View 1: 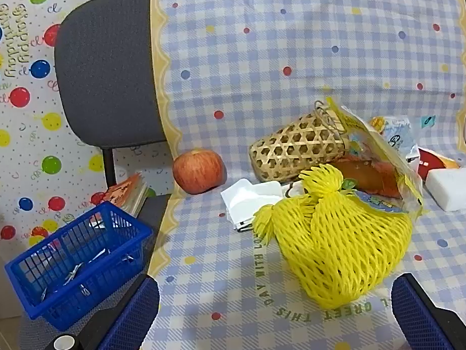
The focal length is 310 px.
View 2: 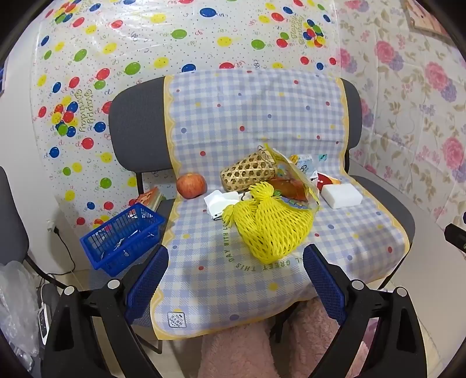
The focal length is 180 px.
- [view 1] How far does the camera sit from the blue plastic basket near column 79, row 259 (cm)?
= 34.4
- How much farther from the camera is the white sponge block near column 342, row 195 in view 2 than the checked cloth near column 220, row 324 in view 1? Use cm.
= 11.3
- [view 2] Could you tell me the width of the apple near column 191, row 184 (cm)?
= 8.1
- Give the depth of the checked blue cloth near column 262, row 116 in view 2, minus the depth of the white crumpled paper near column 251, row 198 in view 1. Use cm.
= 6.9
